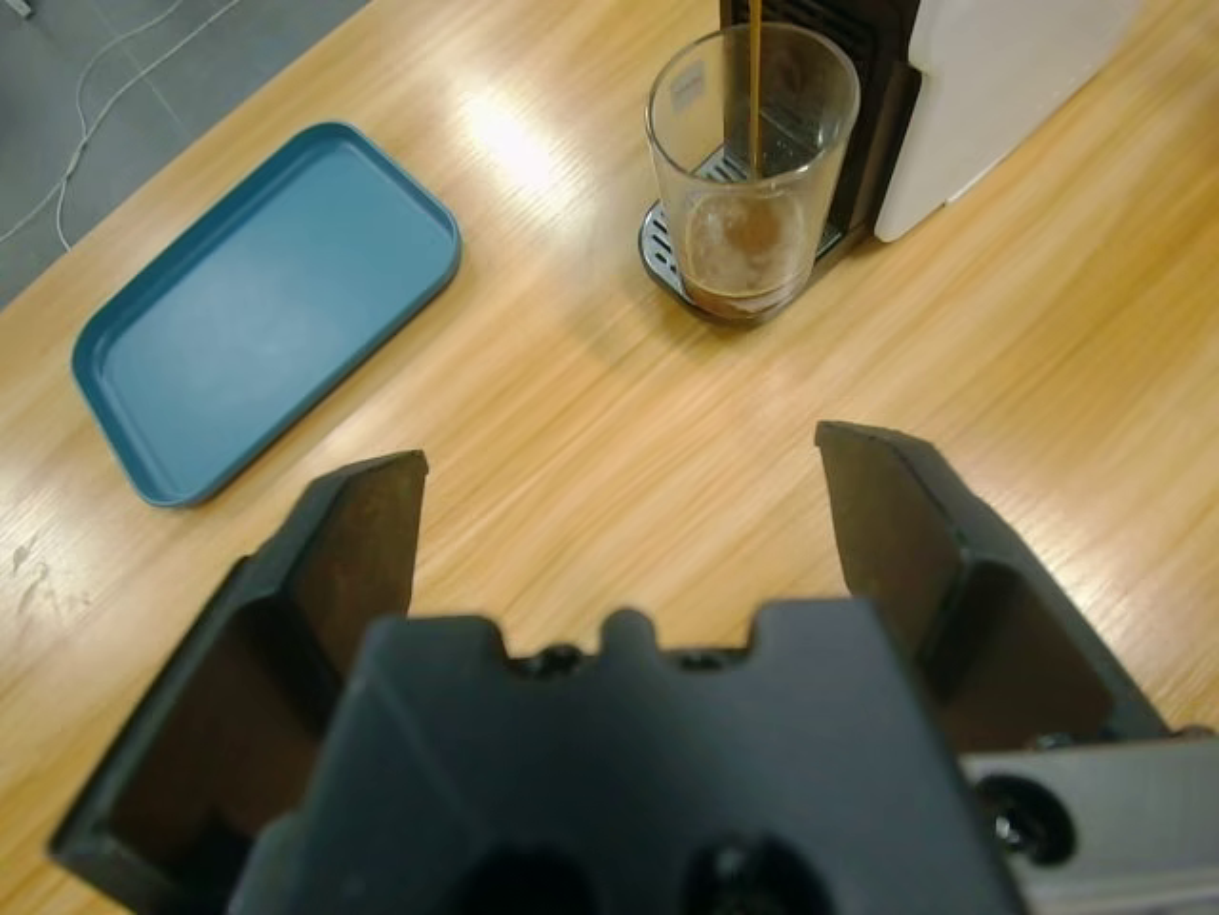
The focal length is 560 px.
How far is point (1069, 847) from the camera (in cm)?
4.4
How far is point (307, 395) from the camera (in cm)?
31.5
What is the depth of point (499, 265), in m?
0.328
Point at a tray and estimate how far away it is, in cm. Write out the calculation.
Position in the image: (319, 256)
Edge pixels: (111, 441), (408, 176)
Apparent size = √((408 - 111)² + (441 - 176)²) = 398 px
Actual size ≈ 24.2 cm
Distance from the camera = focal length × actual size / apparent size = 560 × 24.2 / 398 = 34.1 cm
